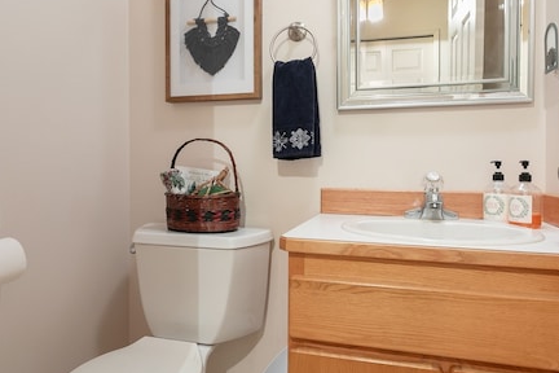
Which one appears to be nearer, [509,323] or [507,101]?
[509,323]

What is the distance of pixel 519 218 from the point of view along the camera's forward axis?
109 centimetres

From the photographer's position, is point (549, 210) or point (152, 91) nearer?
point (549, 210)

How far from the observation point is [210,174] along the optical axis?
1420 mm

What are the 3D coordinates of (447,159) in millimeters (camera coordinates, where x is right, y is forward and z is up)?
(556, 1261, 90)

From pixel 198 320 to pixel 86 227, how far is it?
0.54m

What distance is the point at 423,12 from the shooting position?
48.6 inches

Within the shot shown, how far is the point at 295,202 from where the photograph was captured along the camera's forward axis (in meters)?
1.42

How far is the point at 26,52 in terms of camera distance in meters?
1.17

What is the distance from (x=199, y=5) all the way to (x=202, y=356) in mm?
1265

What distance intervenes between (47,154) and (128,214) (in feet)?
1.47

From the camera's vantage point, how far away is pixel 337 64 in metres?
1.34

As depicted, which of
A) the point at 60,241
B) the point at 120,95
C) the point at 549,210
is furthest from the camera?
the point at 120,95

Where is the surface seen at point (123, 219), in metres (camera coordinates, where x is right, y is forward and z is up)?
(-0.64, 1.61, -0.13)

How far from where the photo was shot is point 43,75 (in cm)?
123

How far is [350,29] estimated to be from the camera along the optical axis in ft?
4.28

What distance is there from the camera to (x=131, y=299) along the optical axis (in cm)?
166

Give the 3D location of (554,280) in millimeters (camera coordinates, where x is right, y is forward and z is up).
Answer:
(547, 764, -185)

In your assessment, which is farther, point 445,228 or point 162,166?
point 162,166

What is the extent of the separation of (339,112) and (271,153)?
296 millimetres

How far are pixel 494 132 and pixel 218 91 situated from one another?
98 cm

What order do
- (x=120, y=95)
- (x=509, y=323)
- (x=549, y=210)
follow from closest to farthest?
(x=509, y=323)
(x=549, y=210)
(x=120, y=95)

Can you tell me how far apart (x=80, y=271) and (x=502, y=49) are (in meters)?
1.61
